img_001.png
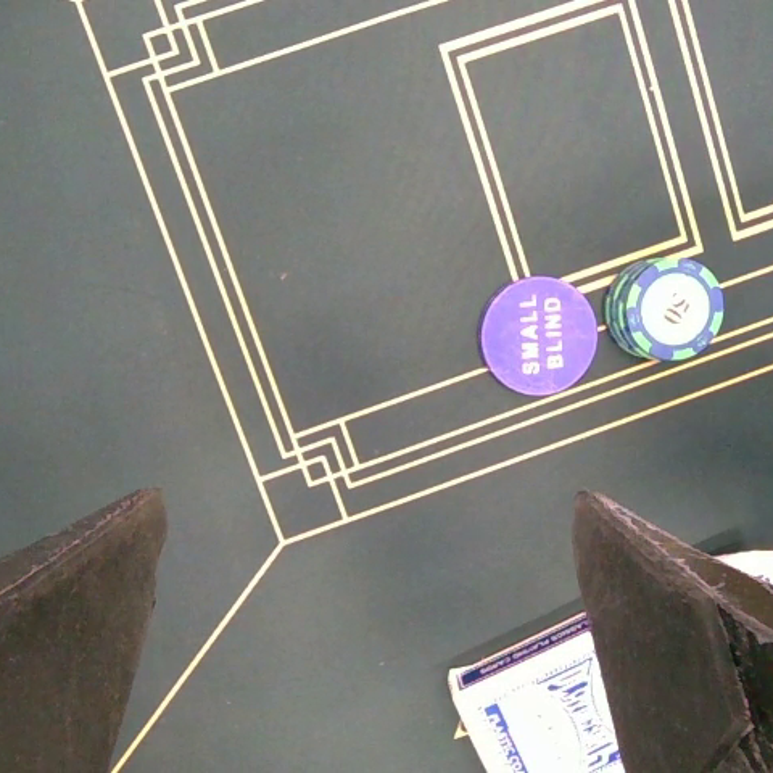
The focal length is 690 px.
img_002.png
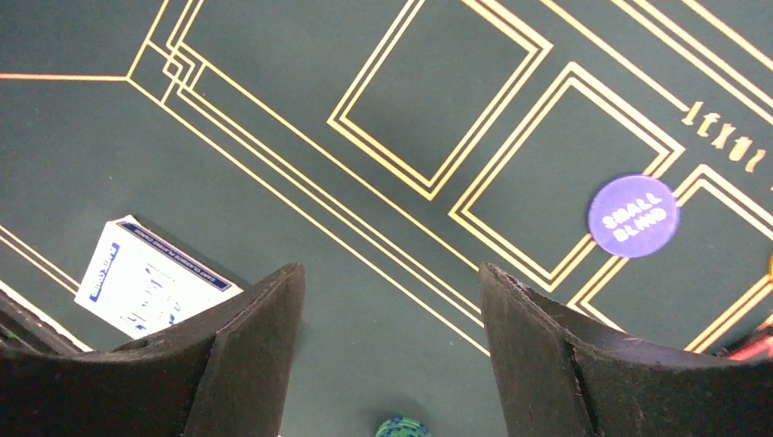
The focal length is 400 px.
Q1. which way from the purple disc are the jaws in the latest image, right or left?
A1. left

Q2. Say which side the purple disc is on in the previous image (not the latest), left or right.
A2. right

